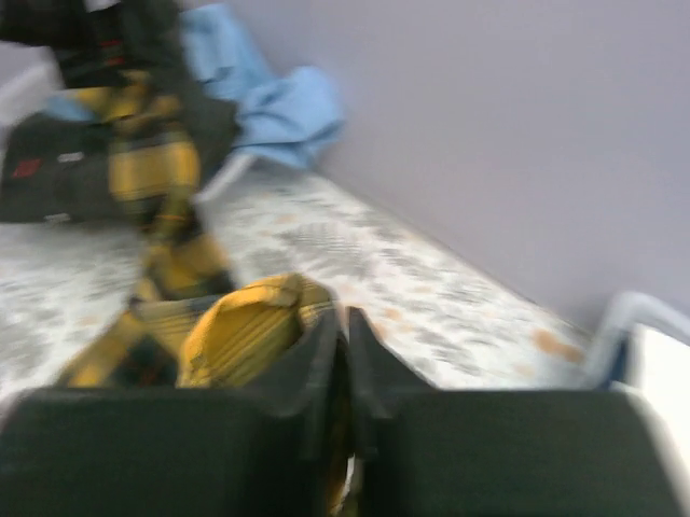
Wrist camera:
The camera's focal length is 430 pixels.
range to the surface at <33, 277>: 553 mm
the surface at <33, 277> / the surface at <85, 294> distance: 73 mm
the surface at <119, 382> / the surface at <405, 82> distance: 493 mm
the surface at <405, 82> camera depth: 555 mm
